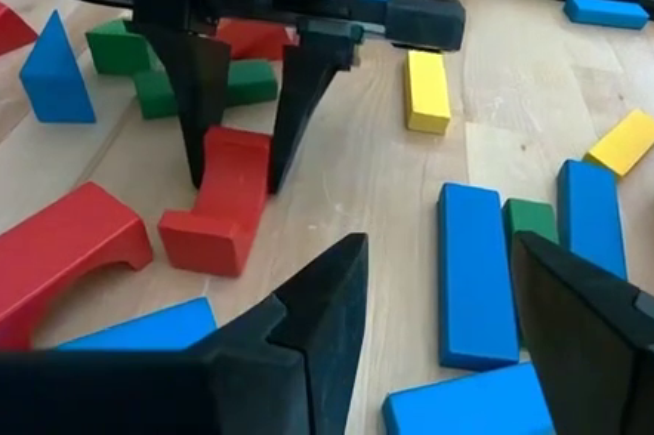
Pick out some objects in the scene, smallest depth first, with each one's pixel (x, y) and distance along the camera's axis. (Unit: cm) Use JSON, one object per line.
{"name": "blue rectangular block", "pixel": [176, 327], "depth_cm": 17.1}
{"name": "blue rectangular block", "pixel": [506, 400], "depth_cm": 17.6}
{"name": "blue rectangular block", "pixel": [477, 311], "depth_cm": 20.0}
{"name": "blue triangular block", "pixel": [51, 77], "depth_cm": 22.4}
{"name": "green block", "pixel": [518, 215], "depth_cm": 24.0}
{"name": "blue rectangular block", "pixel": [589, 224], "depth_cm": 24.6}

